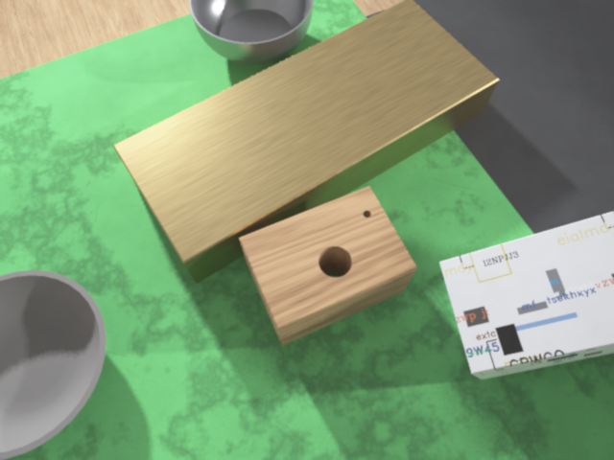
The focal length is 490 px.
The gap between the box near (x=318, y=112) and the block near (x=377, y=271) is 0.6 cm.
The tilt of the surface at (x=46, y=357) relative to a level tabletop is 0 degrees.
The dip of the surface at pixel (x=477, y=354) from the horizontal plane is 25 degrees.
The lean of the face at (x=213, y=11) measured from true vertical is 36 degrees.
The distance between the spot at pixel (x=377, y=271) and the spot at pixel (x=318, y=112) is 10.6 cm.
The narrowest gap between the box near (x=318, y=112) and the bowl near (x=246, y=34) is 1.3 cm.
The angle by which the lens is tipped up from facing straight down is 25 degrees.
